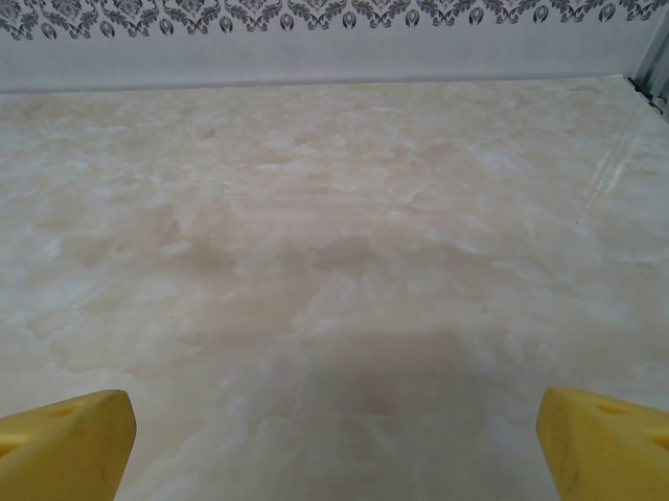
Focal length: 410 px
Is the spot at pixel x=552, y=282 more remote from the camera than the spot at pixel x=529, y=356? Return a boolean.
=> true
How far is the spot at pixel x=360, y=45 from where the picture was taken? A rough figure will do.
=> about 41 centimetres
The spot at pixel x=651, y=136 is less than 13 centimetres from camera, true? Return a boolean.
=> false
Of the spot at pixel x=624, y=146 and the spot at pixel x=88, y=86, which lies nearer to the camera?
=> the spot at pixel x=624, y=146
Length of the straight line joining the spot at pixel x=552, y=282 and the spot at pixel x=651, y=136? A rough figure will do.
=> about 19 centimetres
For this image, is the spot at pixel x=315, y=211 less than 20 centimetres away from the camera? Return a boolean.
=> false
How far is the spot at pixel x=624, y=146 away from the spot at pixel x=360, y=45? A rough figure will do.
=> about 25 centimetres
